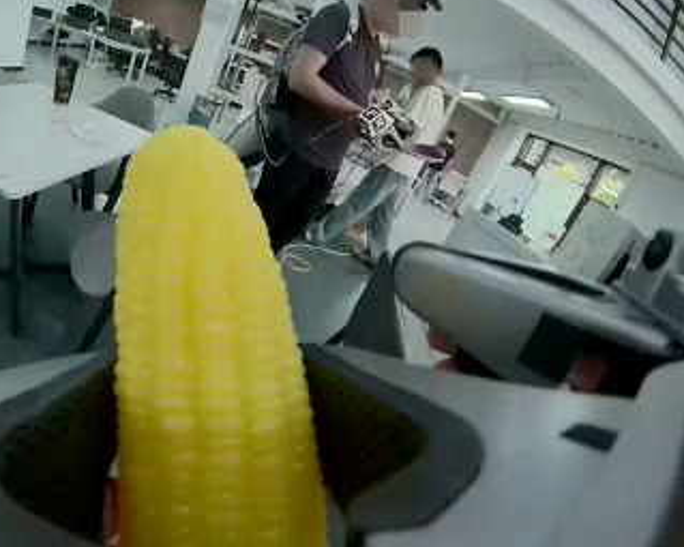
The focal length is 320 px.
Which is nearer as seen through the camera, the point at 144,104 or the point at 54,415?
the point at 54,415

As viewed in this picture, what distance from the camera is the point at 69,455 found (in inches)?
2.66

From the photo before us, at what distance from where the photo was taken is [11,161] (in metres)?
0.440

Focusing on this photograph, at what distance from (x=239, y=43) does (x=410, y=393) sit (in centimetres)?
310.6

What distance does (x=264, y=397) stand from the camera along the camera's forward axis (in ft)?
0.313

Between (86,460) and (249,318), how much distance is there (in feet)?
0.227

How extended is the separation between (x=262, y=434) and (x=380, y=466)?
0.034 m

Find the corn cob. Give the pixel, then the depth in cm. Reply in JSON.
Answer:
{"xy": [211, 391], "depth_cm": 8.9}

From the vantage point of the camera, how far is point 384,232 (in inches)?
112.73

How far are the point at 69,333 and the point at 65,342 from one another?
4.4cm

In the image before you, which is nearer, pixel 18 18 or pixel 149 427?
pixel 149 427

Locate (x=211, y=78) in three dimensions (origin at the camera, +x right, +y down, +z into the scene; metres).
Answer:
(-1.002, -1.633, 2.234)

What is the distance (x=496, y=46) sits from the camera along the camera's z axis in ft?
11.283

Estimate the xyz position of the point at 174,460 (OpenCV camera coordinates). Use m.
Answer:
(-0.042, 0.056, 0.082)

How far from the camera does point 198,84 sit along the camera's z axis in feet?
7.313

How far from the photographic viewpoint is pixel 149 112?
1202mm

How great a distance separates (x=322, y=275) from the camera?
2491 mm

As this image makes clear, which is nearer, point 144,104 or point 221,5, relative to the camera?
point 144,104
